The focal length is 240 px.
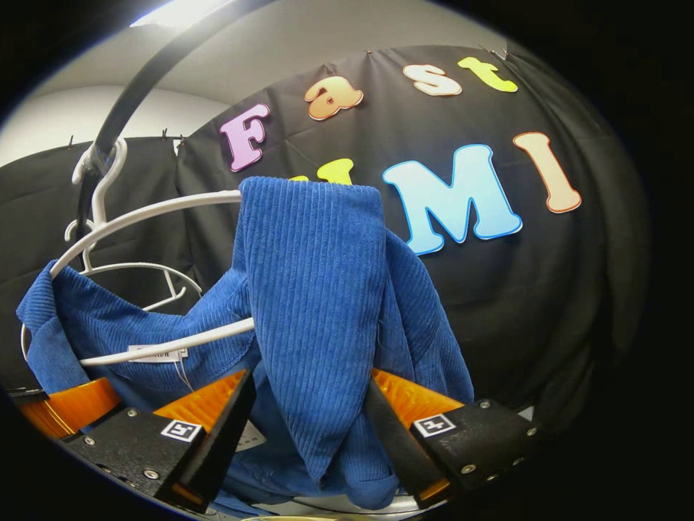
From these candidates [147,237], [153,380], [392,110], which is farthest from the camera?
[147,237]

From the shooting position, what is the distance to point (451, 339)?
0.15 metres

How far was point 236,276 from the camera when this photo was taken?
0.15 metres

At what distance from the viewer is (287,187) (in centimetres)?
11.2

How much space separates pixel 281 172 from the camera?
2.541 feet

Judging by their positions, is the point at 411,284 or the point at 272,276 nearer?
the point at 272,276

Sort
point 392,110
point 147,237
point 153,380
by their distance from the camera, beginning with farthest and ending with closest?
point 147,237 > point 392,110 > point 153,380

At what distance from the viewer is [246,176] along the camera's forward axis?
0.83 metres

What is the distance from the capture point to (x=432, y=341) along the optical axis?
14.2 cm

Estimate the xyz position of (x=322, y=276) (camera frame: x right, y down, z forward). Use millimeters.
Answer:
(-12, 9, 112)

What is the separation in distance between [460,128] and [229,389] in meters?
0.82

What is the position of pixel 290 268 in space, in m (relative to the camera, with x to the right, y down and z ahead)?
(-0.027, 0.005, 0.109)

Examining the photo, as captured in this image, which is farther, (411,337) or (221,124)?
(221,124)

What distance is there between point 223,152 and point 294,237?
106.3 centimetres

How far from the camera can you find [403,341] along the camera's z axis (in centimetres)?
13.1

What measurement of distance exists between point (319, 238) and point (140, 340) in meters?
0.16

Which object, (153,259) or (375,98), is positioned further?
(153,259)

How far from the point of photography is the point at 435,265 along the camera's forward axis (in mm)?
620

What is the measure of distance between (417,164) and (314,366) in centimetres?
66.8

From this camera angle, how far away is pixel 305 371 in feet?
0.35

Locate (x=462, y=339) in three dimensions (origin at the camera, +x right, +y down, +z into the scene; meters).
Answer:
(0.357, 0.257, 0.600)

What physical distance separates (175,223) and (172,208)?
1034 millimetres

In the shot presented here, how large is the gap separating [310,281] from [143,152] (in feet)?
4.50
